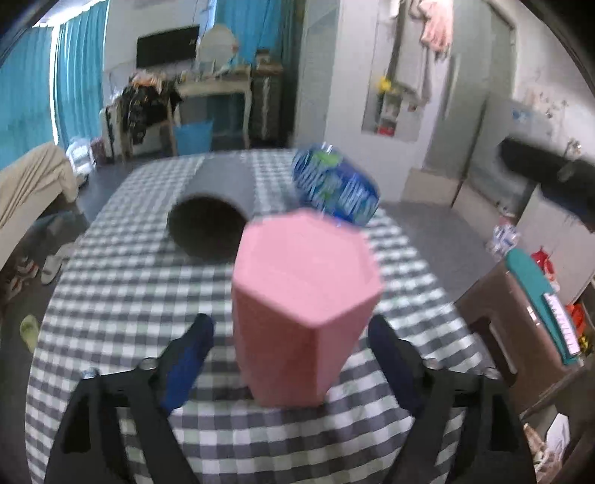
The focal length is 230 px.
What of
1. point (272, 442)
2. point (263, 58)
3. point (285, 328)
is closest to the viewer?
point (285, 328)

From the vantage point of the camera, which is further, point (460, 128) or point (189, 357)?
point (460, 128)

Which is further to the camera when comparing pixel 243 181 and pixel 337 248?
pixel 243 181

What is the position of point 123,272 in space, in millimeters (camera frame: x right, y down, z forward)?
(-162, 26, 169)

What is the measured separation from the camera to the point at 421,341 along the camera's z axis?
148 millimetres

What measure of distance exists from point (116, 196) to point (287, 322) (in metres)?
0.367

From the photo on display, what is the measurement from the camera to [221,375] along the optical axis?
0.120m

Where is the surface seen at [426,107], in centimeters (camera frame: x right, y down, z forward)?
(78.7, -83.0, 107.3)

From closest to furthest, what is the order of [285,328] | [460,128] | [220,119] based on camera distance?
[285,328]
[460,128]
[220,119]

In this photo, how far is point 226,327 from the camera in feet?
0.484

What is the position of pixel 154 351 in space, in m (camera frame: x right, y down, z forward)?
(-0.097, 0.073, 0.123)

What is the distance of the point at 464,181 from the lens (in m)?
1.448

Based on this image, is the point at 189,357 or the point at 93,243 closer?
the point at 189,357

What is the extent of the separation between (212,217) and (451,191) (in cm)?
188.9

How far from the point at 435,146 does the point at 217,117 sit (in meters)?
2.159

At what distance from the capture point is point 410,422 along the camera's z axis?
0.325 feet

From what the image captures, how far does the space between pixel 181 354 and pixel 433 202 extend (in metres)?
1.899

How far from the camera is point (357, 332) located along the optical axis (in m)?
0.074

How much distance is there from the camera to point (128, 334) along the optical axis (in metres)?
0.127

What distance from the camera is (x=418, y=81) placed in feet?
2.905

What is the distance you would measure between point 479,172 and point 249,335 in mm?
1914

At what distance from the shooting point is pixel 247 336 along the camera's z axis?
7.2 centimetres

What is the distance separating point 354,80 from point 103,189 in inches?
75.68
